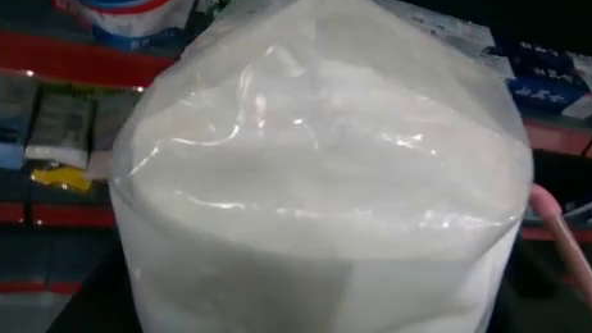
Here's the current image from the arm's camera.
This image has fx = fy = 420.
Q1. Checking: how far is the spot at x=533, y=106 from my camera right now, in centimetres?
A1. 62.9

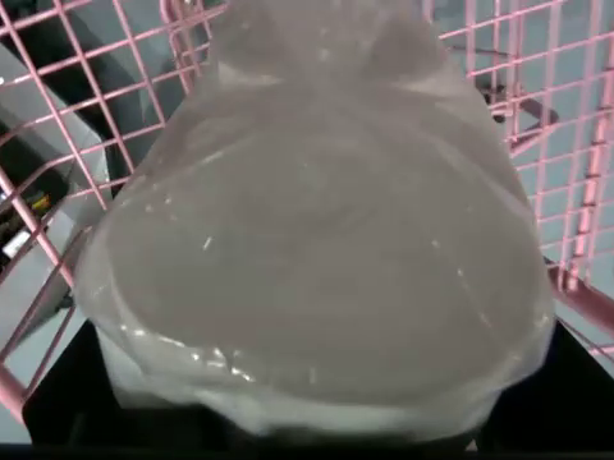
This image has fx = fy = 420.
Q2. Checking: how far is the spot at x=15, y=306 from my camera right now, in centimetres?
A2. 73.4

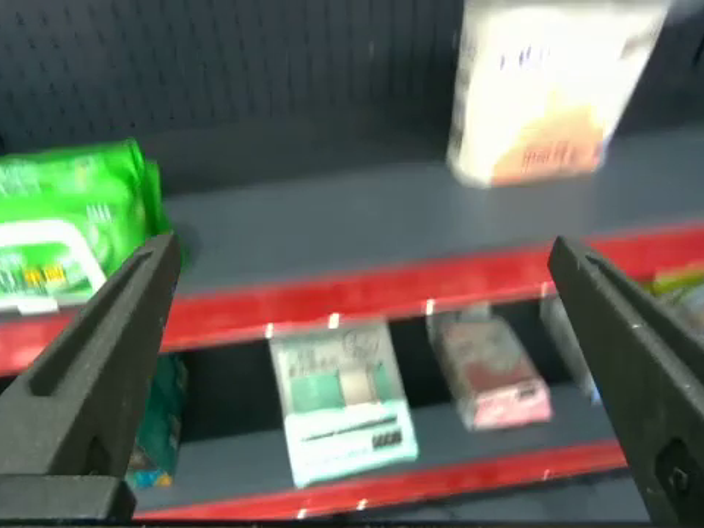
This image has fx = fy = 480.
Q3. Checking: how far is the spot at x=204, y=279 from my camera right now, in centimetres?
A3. 37.7

